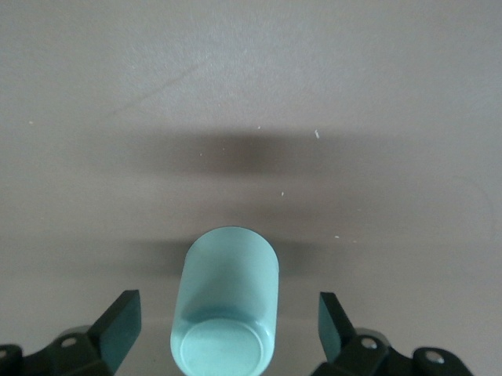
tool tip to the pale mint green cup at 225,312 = 1.3 cm.
